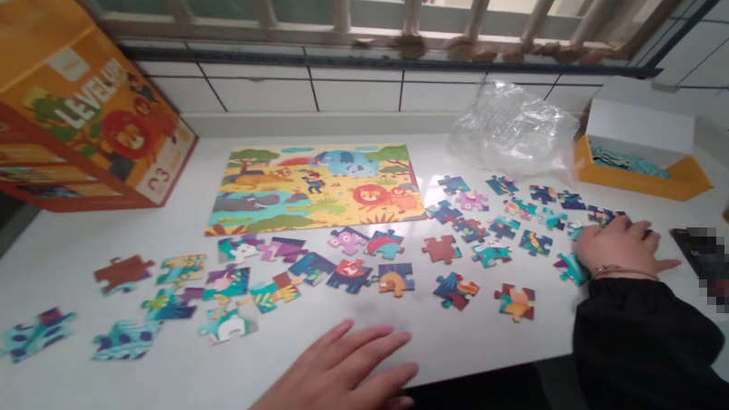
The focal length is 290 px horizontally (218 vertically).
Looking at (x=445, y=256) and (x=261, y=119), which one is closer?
(x=445, y=256)

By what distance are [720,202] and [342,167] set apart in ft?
2.44

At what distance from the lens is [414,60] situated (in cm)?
45.3

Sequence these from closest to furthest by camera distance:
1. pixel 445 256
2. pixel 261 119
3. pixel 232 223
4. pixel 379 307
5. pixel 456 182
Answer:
pixel 379 307 < pixel 445 256 < pixel 232 223 < pixel 456 182 < pixel 261 119

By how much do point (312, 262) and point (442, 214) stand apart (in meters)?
0.21

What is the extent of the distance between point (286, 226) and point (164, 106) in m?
0.30

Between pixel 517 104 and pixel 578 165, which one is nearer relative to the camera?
pixel 517 104

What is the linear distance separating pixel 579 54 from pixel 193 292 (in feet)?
2.46

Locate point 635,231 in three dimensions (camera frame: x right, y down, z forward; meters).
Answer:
(0.407, 0.056, 0.375)

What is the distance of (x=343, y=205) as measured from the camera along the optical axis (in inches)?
18.69

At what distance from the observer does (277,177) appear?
1.695 feet

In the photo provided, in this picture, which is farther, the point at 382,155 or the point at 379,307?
the point at 382,155

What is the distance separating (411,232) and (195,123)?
0.45m

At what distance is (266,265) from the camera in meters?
0.41

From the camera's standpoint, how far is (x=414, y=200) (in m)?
0.47

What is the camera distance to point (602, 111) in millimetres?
509

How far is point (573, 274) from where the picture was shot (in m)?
0.37

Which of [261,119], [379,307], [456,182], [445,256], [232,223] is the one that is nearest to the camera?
[379,307]

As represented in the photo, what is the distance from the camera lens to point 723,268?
13.69 inches

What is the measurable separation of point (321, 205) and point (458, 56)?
389mm

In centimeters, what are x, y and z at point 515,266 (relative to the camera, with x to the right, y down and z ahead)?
(21.5, 11.8, 39.1)

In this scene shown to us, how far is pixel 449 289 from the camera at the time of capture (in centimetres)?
37.4

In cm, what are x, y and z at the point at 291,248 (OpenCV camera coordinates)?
(-9.4, 7.8, 42.7)
